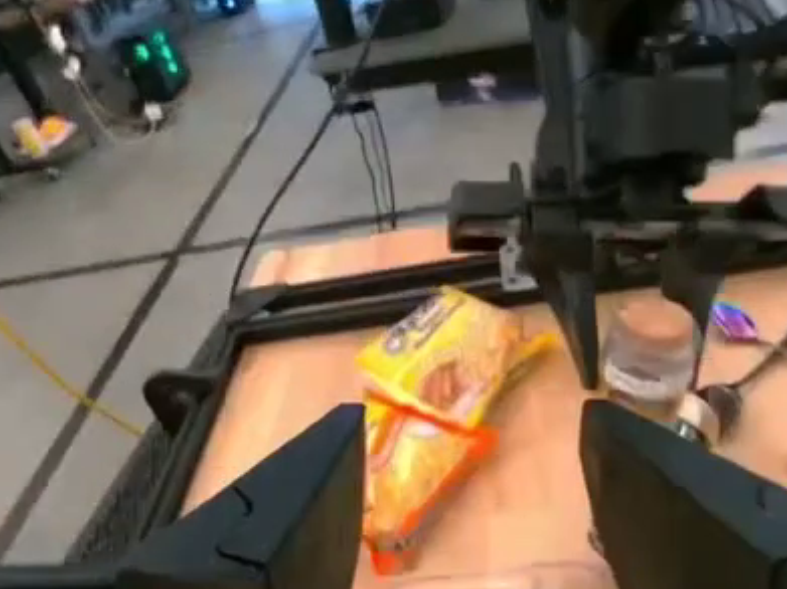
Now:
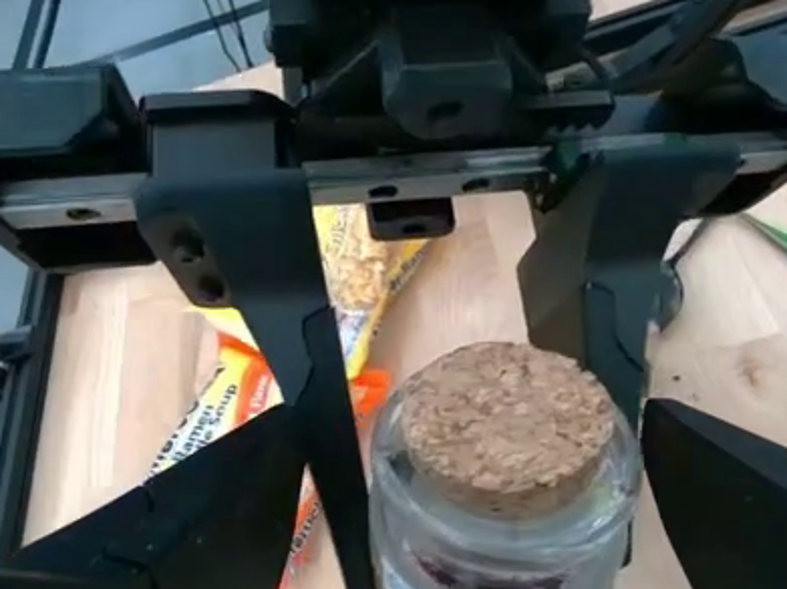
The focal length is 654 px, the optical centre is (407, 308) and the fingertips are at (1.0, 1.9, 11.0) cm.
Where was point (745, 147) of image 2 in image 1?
[764, 227]
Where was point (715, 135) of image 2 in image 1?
[752, 221]
